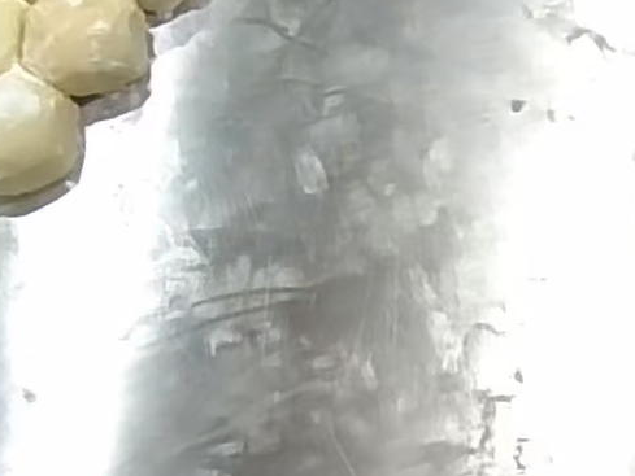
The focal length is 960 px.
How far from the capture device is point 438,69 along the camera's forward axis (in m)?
0.409

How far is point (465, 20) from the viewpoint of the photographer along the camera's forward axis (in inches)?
16.42

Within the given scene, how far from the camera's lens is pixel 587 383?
1.261 ft

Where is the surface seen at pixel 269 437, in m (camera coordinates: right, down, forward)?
(-0.019, 0.075, 0.364)

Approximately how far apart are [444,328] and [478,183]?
63mm

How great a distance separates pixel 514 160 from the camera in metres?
0.404

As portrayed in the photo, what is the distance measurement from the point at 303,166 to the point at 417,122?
2.05 inches

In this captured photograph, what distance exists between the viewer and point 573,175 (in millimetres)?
404

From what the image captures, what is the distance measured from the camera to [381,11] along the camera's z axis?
41.3 centimetres

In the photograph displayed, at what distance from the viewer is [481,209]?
39.6cm

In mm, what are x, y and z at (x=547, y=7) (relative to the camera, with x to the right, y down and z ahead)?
(100, -102, 424)

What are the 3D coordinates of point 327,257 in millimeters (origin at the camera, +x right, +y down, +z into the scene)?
(4, 7, 384)

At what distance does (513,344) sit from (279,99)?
0.136 m

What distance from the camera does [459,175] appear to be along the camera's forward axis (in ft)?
1.307

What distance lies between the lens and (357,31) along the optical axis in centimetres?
40.9
